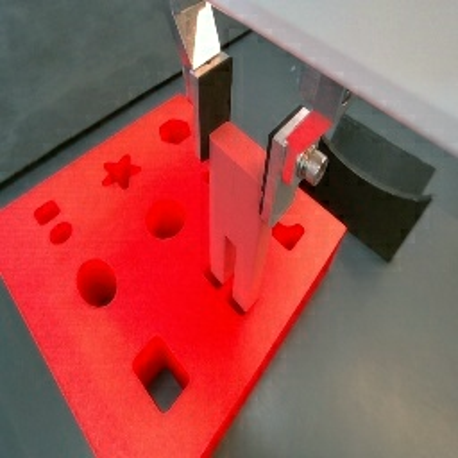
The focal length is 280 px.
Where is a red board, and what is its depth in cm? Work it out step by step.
Location: (104, 262)
Endpoints: (32, 190), (260, 372)
Span in the image = sqrt((260 - 32)^2 + (372 - 190)^2) = 292 px
True span ≈ 23.4 cm
Depth = focal length * true span / span in the image = 280 * 23.4 / 292 = 22.4 cm
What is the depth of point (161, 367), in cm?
22.7
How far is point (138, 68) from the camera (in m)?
0.408
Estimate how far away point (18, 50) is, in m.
0.322
